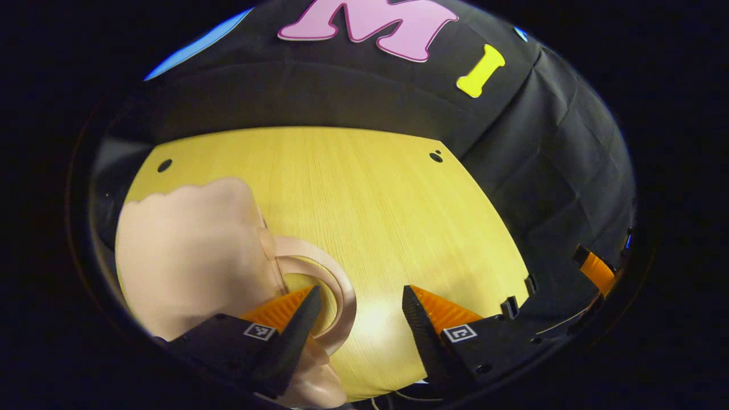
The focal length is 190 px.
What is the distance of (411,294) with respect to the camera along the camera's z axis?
12.7 centimetres

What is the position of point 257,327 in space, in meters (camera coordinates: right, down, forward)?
(-0.061, 0.073, 0.065)

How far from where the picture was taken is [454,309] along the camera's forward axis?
0.10 meters

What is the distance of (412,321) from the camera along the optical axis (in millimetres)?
108

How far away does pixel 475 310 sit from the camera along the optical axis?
11.43 inches

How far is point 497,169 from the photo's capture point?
623mm

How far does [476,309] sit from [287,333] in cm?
39.6

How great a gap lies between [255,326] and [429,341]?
0.318ft

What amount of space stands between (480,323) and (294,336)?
10.5 centimetres

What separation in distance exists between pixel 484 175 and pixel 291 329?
842 millimetres

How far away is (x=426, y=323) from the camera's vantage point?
0.279 feet

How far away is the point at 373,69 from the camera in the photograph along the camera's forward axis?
0.34 metres

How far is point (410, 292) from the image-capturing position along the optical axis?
13.1 cm

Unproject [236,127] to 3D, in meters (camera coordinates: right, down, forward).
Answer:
(-0.395, -0.276, 0.389)

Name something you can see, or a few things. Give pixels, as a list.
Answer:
- carry handle (336, 288)
- suitcase (188, 257)
- tabletop (370, 199)
